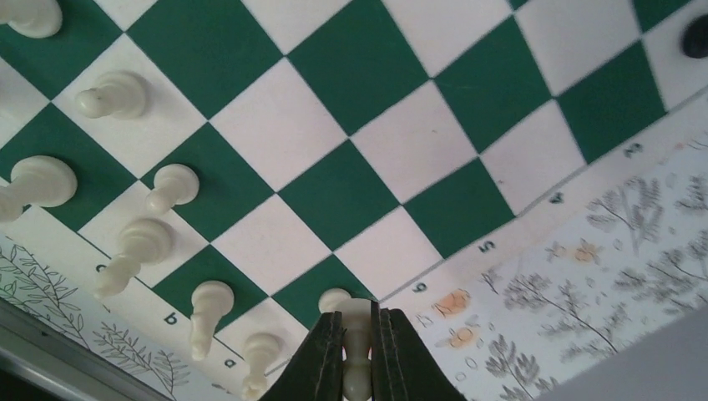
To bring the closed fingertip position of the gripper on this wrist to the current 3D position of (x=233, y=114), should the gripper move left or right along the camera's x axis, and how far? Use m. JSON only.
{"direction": "left", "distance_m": 0.047}

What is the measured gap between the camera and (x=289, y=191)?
0.478 feet

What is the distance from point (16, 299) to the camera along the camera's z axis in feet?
0.509

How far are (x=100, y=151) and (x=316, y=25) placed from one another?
0.092m

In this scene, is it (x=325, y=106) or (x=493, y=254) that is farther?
(x=493, y=254)

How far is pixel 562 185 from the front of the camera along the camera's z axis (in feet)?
0.515

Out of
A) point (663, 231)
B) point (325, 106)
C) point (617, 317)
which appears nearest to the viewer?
point (325, 106)

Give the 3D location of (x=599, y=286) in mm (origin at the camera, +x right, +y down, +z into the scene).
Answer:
(128, 43, 186)

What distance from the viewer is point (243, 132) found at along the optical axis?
0.441 feet

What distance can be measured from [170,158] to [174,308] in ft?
0.238

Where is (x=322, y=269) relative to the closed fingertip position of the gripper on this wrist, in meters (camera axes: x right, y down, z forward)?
(-0.017, -0.004, 0.068)

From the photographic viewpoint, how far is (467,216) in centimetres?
15.8

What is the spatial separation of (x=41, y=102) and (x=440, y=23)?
0.142 m

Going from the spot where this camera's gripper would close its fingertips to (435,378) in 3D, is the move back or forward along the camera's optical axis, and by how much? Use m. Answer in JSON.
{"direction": "back", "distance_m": 0.036}

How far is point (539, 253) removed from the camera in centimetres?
17.4

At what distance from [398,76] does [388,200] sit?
0.050m

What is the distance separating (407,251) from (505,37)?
0.094 metres

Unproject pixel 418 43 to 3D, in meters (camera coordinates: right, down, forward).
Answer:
(0.022, -0.057, 0.126)

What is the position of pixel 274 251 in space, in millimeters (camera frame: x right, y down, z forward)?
(-36, 21, 156)

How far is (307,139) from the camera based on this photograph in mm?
138

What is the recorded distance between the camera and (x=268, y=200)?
5.77 inches

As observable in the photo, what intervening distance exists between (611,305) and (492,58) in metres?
0.154

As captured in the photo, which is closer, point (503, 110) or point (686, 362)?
point (503, 110)

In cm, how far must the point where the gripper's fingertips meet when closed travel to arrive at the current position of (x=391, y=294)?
8.0

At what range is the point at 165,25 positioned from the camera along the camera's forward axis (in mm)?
117

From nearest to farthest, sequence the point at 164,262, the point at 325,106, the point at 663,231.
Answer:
the point at 325,106
the point at 164,262
the point at 663,231
